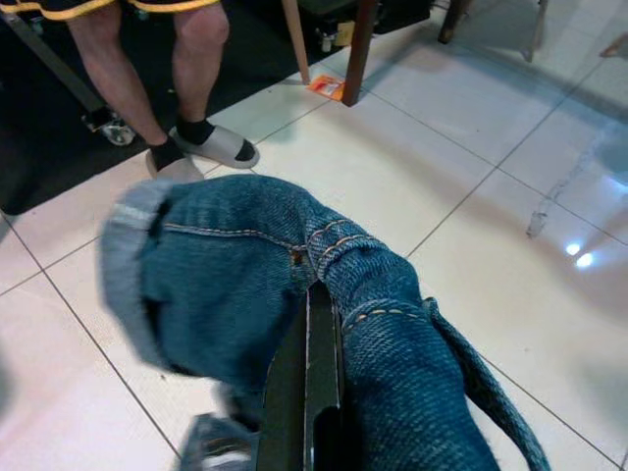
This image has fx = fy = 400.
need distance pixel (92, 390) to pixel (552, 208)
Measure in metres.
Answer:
1.200 metres
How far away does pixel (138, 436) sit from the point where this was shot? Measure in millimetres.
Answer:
737 millimetres
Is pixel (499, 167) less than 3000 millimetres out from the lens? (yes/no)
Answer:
yes
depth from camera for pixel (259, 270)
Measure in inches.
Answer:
6.0 inches
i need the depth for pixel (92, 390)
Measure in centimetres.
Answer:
77.4 centimetres
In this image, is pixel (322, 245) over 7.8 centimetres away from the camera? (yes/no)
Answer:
yes
